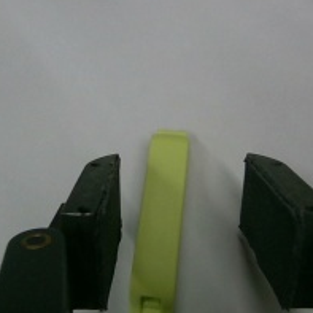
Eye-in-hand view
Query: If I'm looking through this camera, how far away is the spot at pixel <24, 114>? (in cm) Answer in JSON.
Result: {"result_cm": 13.3}
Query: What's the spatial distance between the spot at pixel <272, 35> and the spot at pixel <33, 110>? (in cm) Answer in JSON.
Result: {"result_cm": 9.8}
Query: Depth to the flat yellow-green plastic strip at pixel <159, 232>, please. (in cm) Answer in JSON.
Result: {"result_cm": 10.3}
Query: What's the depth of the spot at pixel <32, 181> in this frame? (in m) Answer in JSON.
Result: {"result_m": 0.122}
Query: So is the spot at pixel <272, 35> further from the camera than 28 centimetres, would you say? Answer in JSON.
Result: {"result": false}
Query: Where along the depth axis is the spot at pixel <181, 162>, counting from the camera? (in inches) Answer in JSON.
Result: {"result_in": 4.4}
